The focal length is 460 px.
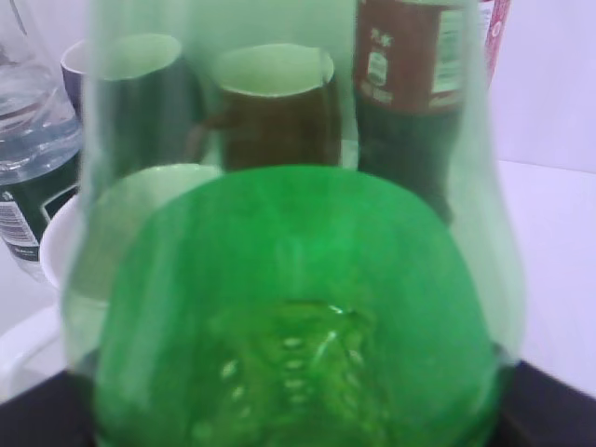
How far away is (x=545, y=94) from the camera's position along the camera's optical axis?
13.76 inches

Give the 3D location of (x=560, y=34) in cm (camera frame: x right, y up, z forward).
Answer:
(18.1, 12.0, 32.1)

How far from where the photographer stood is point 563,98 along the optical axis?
1.137 feet

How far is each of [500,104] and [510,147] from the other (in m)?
0.039

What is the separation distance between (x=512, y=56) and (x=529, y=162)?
9.2 centimetres

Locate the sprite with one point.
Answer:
(298, 308)

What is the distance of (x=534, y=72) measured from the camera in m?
0.342

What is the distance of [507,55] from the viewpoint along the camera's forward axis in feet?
1.122

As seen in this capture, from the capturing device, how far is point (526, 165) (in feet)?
1.258

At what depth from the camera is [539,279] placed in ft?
0.968

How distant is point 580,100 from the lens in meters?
0.343

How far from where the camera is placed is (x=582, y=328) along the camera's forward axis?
10.50 inches

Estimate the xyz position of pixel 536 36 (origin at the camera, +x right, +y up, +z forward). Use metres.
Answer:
(0.168, 0.121, 0.327)

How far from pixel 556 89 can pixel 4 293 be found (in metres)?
0.418
